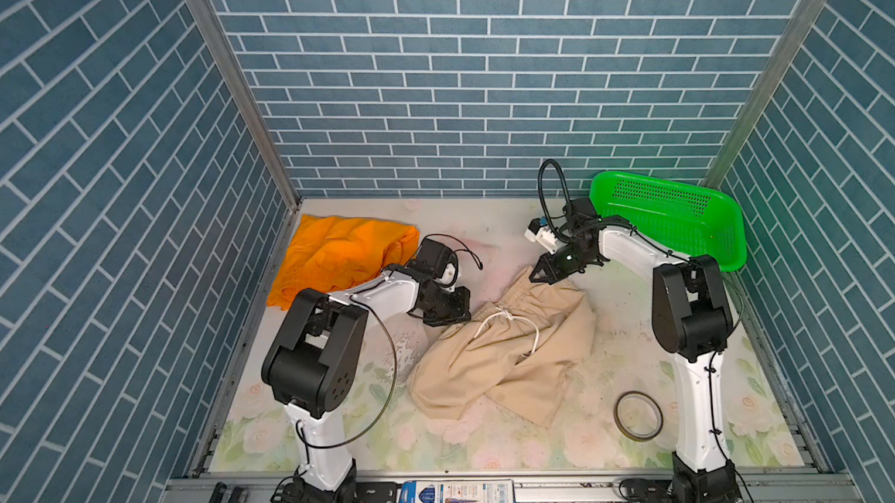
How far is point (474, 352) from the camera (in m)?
0.88
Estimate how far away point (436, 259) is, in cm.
80.9
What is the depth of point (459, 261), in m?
0.94
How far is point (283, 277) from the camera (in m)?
1.04
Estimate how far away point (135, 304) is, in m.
0.71
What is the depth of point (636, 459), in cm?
80.7
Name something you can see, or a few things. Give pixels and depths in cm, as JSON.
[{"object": "white blue paper box", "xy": [499, 496], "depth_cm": 75.2}, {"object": "black tape ring", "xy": [619, 427], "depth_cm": 83.7}]
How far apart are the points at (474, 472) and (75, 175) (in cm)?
78.7
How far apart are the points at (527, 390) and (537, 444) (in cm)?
10.2
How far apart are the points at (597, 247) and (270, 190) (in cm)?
89.2
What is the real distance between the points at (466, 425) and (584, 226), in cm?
44.9
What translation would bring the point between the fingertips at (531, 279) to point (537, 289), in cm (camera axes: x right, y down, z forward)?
1.3, 2.3, -1.8
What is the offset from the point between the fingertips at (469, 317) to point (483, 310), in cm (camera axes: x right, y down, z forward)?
3.2, -1.5, -0.1
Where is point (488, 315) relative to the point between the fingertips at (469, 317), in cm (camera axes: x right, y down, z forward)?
4.3, -0.8, -2.8
